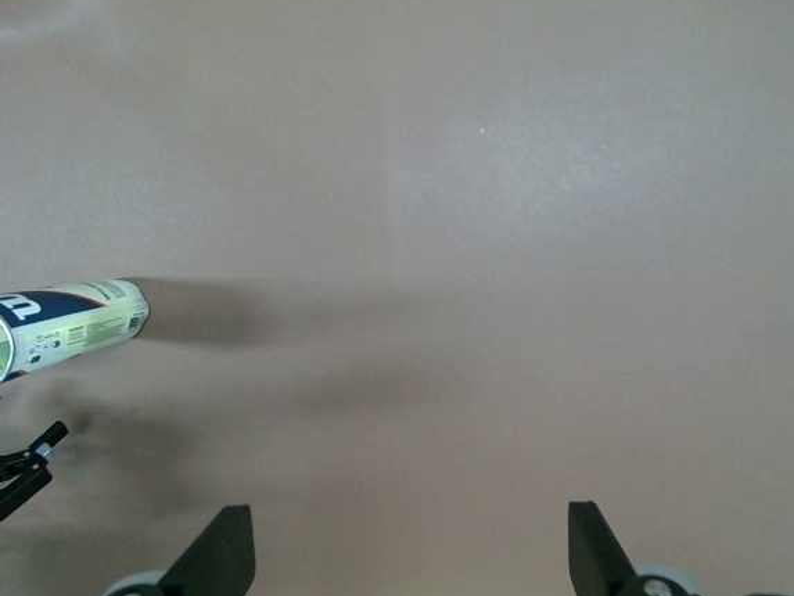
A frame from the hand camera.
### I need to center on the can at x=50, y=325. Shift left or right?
Left, no doubt.

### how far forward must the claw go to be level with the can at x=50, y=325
Approximately 293 millimetres.

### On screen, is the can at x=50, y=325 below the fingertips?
No.

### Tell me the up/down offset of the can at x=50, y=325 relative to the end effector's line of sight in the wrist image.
Jog 19 millimetres up.

